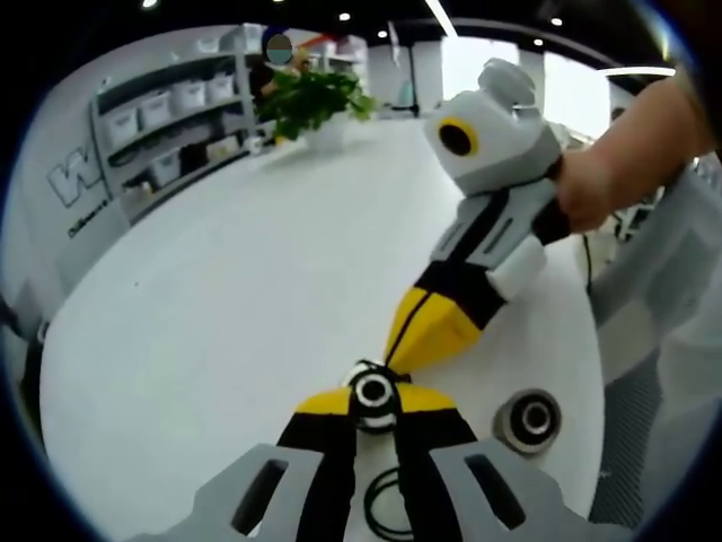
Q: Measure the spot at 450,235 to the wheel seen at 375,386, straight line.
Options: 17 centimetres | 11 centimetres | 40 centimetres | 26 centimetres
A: 11 centimetres
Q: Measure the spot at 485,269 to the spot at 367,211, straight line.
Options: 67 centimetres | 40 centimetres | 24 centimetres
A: 24 centimetres
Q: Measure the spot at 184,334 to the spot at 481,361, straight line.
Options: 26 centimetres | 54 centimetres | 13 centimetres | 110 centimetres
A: 26 centimetres
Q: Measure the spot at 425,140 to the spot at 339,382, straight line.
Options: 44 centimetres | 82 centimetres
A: 82 centimetres
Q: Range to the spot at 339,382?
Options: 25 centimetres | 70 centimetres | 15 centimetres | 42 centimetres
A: 15 centimetres
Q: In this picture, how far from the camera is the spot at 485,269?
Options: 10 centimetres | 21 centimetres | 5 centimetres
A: 10 centimetres
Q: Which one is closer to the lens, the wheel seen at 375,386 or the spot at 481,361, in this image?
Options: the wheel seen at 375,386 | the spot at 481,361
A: the wheel seen at 375,386
